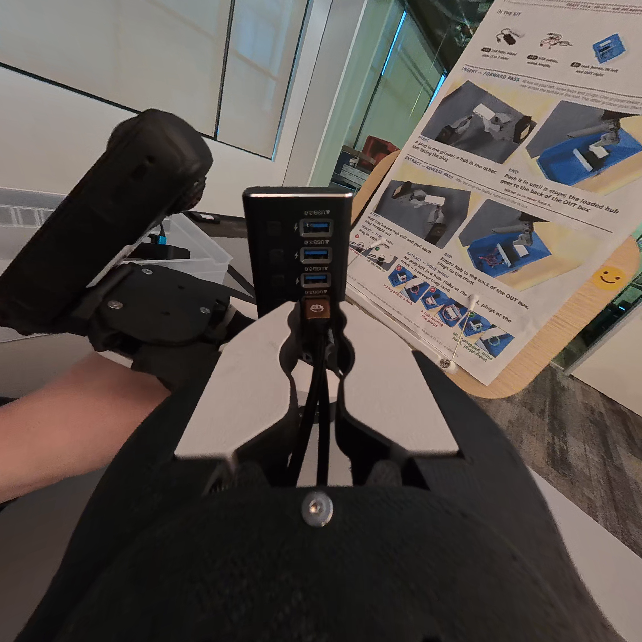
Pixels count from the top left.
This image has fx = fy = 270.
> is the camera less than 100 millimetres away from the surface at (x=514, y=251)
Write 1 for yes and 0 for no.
0
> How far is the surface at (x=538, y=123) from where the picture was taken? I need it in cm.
31.5 centimetres.
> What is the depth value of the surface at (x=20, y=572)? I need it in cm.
17.7 centimetres.
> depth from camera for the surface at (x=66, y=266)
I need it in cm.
11.1 centimetres.
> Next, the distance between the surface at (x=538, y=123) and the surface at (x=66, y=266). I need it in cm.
46.2 centimetres.
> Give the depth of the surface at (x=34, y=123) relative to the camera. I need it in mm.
1802 millimetres.
